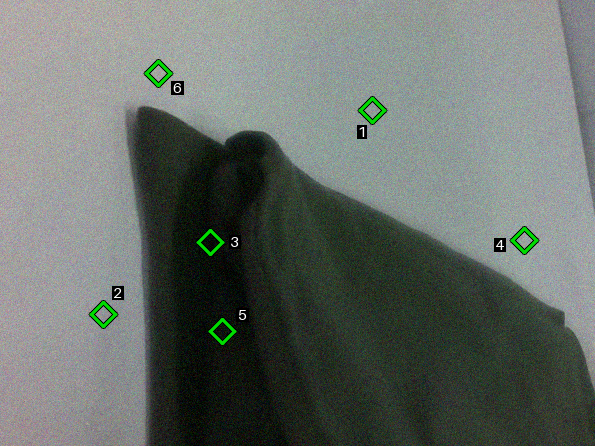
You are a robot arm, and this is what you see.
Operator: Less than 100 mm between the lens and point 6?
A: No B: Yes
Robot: A
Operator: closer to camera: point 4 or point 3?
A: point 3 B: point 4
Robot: A
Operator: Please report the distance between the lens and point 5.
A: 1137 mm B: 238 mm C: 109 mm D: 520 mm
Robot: B
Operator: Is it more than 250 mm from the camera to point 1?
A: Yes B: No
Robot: A
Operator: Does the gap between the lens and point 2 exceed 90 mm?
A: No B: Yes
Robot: B
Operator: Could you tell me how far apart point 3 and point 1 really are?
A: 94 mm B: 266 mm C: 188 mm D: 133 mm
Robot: C
